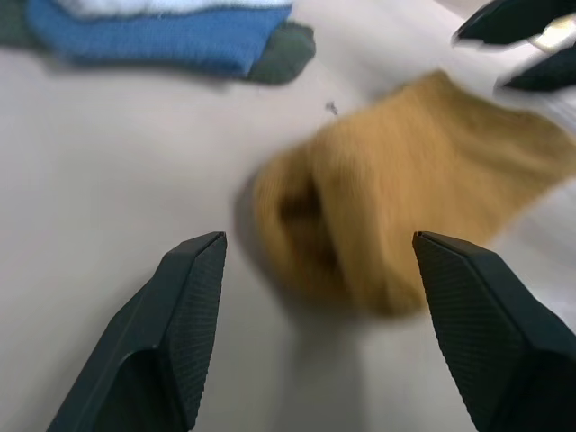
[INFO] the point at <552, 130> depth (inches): 8
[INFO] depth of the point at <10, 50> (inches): 5
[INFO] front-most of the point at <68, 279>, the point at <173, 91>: point at <68, 279>
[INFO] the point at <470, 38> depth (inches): 8
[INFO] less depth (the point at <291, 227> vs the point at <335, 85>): point at <291, 227>
